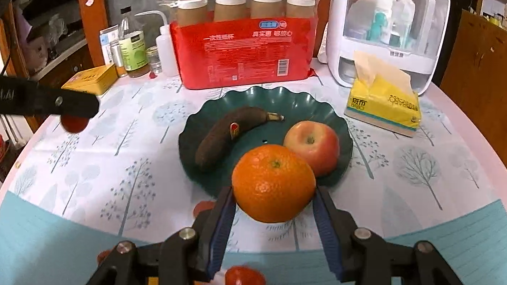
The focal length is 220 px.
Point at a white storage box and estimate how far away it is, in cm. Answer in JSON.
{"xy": [388, 21], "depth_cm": 38.9}
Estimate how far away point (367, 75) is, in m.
0.350
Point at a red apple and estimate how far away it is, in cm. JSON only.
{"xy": [313, 146], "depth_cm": 24.0}
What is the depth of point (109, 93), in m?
0.447
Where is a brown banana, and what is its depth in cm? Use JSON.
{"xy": [230, 135], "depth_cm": 29.5}
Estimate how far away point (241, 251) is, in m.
0.200
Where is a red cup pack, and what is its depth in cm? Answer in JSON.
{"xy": [245, 57], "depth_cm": 40.1}
